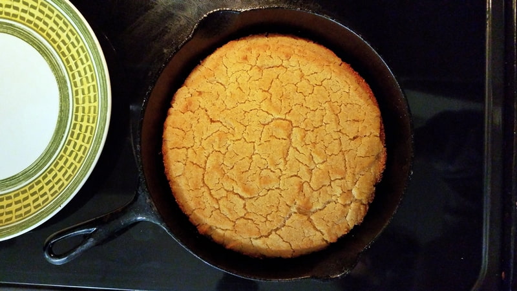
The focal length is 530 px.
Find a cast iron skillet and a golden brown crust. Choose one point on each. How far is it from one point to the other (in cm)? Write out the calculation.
Cast iron skillet: at (158, 183), depth ≈ 54.8 cm
Golden brown crust: at (274, 147), depth ≈ 53.9 cm
Difference in the image plane ≈ 12.7 cm
Depth difference = 54.8 - 53.9 = 0.9 cm
Distance = sqrt(difference in the image plane^2 + depth difference^2) = sqrt(12.7^2 + 0.9^2) = 12.7 cm
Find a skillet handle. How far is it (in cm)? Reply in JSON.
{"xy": [100, 227], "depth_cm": 54.0}
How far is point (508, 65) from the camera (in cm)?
62.5
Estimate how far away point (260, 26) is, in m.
0.56
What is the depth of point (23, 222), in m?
0.60
